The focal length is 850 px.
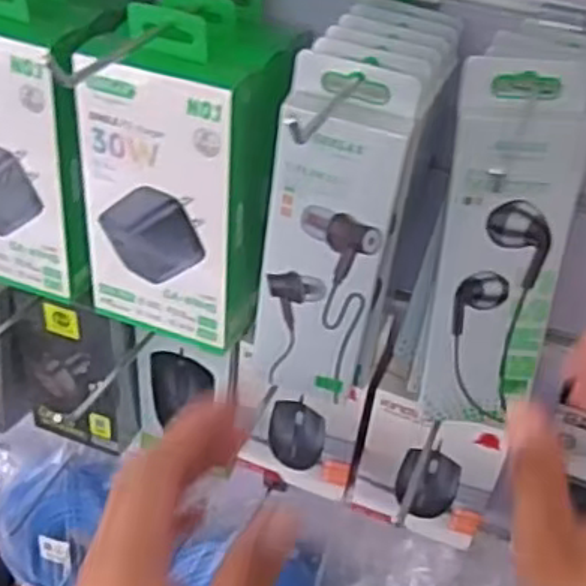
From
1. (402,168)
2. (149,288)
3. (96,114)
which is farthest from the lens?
(149,288)

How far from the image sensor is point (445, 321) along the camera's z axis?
1.513ft

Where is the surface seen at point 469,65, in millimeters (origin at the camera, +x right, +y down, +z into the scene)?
(84, -107, 413)

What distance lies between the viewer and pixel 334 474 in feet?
2.12

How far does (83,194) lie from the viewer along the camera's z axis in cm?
48.8

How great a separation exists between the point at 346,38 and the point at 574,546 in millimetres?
258

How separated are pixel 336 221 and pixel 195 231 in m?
0.09

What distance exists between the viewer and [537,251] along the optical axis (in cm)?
43.5

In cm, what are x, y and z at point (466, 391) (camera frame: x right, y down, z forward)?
(9.8, 5.6, 47.9)

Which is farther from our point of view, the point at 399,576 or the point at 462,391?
the point at 399,576

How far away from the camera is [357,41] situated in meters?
0.42

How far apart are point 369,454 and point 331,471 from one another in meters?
0.04

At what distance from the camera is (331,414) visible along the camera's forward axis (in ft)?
1.99

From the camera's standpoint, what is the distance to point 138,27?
0.43 m

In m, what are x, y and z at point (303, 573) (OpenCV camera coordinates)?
(0.010, 0.260, 0.776)

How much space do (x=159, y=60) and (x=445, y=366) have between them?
0.22 m

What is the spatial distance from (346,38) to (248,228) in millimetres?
107

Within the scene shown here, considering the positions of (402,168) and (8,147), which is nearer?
(402,168)

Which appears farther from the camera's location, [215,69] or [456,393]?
[456,393]

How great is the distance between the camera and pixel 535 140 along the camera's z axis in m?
0.41

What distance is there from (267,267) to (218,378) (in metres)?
0.19

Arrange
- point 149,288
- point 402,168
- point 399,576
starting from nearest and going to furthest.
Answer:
point 402,168 < point 149,288 < point 399,576

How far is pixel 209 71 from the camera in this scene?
0.42 metres
